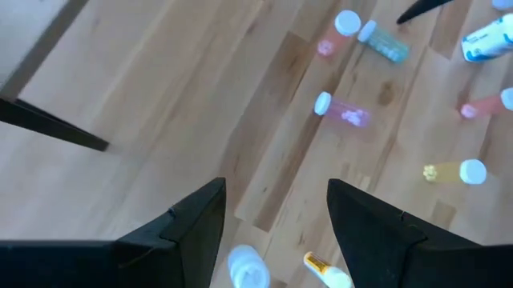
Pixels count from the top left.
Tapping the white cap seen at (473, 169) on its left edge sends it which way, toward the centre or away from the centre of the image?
Away from the centre.
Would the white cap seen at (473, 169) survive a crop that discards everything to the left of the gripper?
Yes.
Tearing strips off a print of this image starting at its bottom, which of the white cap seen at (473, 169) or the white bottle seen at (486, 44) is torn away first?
The white cap.
